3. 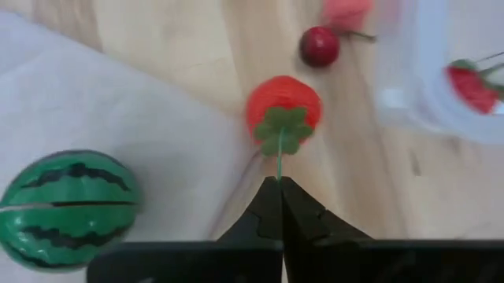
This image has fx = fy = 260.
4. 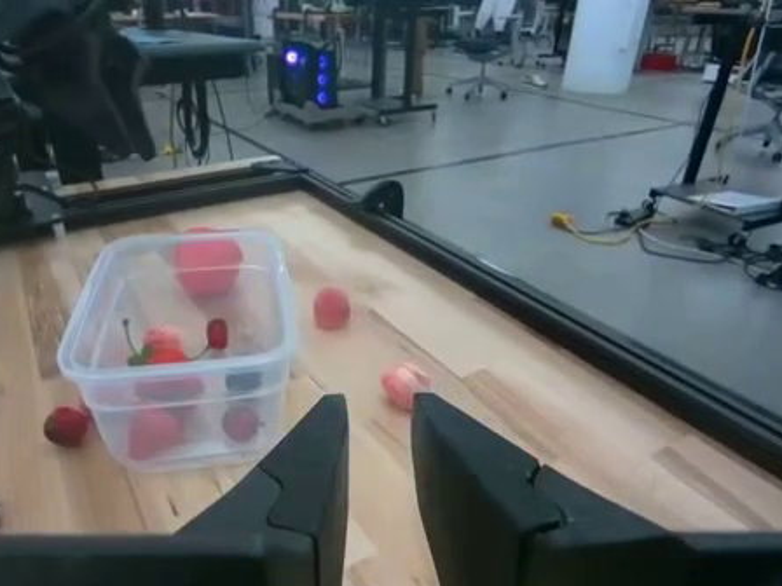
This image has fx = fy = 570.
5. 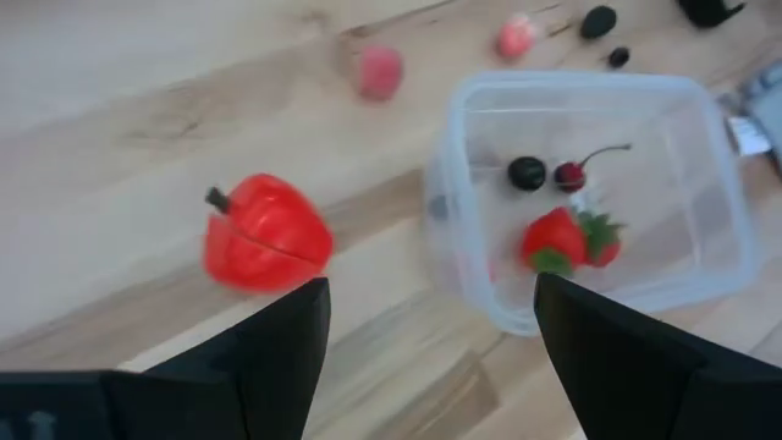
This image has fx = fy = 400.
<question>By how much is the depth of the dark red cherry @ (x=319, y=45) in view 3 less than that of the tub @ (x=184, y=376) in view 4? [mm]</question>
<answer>126 mm</answer>
